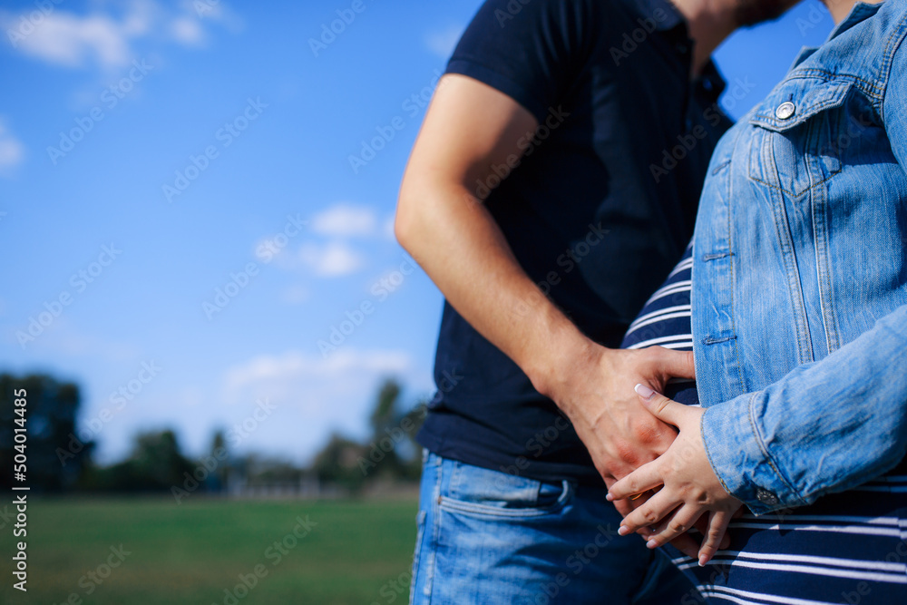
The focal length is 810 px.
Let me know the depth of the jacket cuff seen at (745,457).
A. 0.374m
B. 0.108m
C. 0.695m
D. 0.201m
C.
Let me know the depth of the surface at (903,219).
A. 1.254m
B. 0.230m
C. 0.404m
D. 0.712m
D.
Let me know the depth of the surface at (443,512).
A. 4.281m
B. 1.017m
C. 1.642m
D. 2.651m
B.
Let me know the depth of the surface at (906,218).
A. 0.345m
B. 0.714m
B.
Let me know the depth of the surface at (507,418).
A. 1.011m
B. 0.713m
A.
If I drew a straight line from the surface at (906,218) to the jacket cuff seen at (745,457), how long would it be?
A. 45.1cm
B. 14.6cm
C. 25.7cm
C.
